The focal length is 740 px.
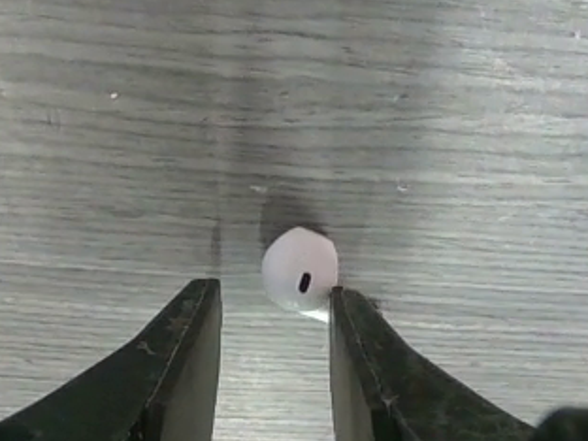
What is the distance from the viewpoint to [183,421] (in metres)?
0.095

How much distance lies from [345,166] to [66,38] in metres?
0.057

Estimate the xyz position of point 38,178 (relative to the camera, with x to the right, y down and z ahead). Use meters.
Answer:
(-0.050, -0.008, 0.142)

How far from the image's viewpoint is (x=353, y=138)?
0.465 ft

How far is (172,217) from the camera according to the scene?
149 mm

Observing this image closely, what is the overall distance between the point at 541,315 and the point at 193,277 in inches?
3.10

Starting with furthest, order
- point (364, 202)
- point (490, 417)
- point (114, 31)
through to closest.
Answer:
point (364, 202)
point (114, 31)
point (490, 417)

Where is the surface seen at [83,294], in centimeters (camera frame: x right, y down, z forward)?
(-4.5, 1.6, 15.8)

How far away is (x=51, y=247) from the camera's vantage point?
15.1 centimetres

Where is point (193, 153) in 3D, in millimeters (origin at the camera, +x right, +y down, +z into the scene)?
(-19, -13, 142)

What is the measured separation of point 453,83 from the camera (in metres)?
0.137

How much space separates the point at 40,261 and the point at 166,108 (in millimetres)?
44

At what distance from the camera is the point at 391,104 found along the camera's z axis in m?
0.138

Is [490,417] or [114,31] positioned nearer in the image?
[490,417]

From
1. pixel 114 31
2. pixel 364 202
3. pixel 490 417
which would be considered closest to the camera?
pixel 490 417

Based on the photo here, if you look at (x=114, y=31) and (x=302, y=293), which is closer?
(x=114, y=31)

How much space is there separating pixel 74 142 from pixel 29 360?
57 millimetres

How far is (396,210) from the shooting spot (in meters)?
0.151

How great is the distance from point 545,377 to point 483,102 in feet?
0.248

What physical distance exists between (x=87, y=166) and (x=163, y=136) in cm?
1.6

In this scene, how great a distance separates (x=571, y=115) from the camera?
0.142 m

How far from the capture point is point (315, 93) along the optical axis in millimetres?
136

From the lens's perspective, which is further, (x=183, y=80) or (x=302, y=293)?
(x=302, y=293)
